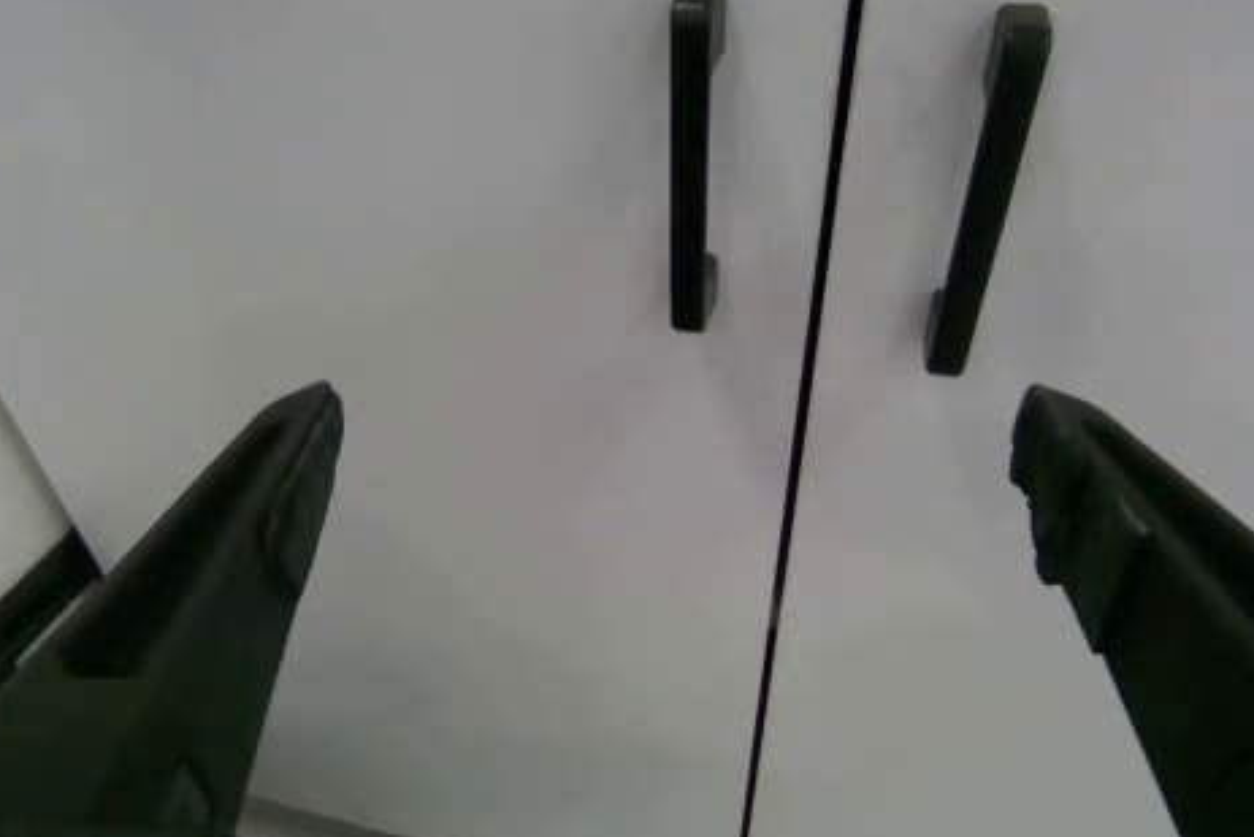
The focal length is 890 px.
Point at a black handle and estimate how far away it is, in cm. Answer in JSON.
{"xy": [1019, 44], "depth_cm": 20.7}
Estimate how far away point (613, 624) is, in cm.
42.2
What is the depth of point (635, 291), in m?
0.304
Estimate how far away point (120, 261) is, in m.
0.362
